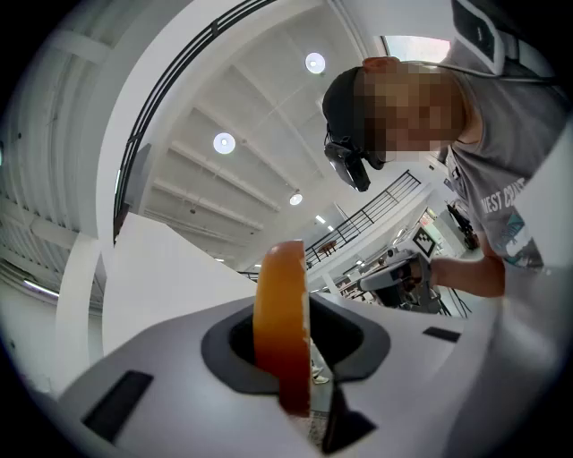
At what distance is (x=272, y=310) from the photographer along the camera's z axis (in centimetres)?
7.0

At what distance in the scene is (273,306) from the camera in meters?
0.072

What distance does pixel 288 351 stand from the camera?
6.0 centimetres

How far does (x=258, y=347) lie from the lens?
0.062 m

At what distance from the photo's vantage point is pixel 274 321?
0.221ft
